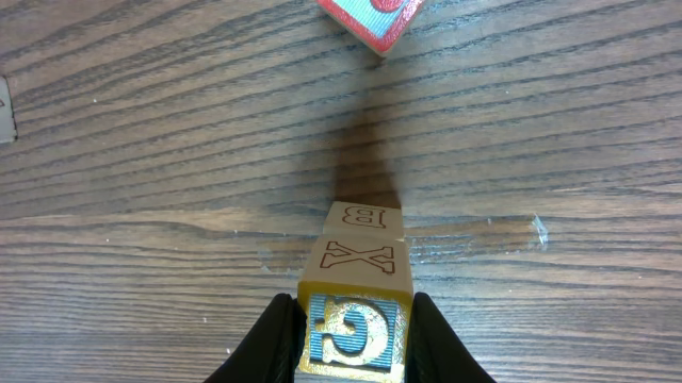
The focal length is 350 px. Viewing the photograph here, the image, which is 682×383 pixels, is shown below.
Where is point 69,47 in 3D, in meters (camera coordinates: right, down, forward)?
(-0.119, -0.063, 0.149)

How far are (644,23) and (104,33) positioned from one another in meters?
0.208

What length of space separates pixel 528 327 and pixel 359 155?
115mm

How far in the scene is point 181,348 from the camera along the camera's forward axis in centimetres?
19.5

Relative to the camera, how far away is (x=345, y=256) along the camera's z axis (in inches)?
4.16

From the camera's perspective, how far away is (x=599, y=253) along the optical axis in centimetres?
14.8

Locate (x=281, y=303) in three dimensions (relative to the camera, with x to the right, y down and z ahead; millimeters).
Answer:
(-15, 27, 85)

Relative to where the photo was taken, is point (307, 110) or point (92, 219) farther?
point (92, 219)

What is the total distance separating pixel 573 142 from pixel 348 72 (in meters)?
0.093

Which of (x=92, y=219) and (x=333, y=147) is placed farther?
(x=92, y=219)

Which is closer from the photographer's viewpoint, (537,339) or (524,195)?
(524,195)

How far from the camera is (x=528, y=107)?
0.134 meters

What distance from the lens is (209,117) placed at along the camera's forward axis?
0.495ft

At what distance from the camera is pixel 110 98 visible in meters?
0.154

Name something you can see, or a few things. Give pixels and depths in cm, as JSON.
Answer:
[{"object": "red-marked cube", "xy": [370, 16], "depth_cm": 10.3}, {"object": "top cube", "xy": [354, 330], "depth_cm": 9.1}, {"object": "tower", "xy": [354, 259], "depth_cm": 10.5}]

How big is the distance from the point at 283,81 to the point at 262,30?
0.069 feet

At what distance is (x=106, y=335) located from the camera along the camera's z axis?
7.85 inches

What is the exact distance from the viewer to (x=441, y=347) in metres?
0.066
